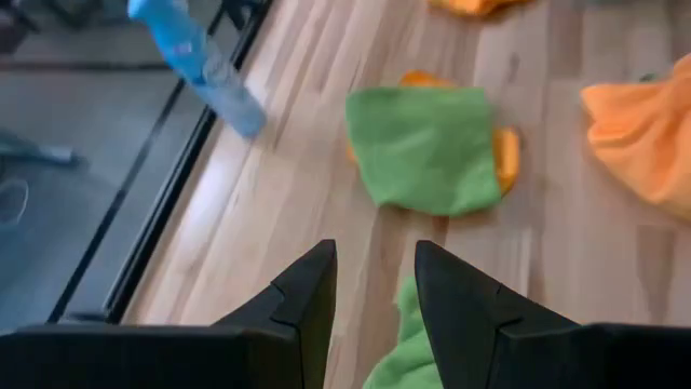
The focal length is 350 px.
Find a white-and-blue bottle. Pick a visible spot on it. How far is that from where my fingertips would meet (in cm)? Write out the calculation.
Where the fingertips would meet: pixel (380, 258), depth ≈ 11.0 cm
White-and-blue bottle: pixel (190, 52), depth ≈ 41.3 cm
Forward = object depth - fingertip depth = 41.3 - 11.0 = 30.3 cm
Right of the fingertips ≈ -19.8 cm
Down from the fingertips ≈ -19.2 cm
Distance = sqrt(forward^2 + right^2 + down^2) = sqrt(30.3^2 + (-19.8)^2 + (-19.2)^2) = 41.0 cm
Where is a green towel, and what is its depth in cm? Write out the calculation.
Pixel: (418, 128)
Edges: (357, 158), (492, 142)
Apparent span = sqrt((492 - 357)^2 + (158 - 142)^2) = 136 px
Actual span ≈ 16.1 cm
Distance from the camera = focal length * actual span / apparent span = 350 * 16.1 / 136 = 41.4 cm
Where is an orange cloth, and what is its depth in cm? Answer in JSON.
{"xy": [639, 133], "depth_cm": 32.9}
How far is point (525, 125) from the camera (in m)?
0.44
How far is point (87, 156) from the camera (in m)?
2.09
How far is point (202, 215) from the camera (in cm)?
52.0
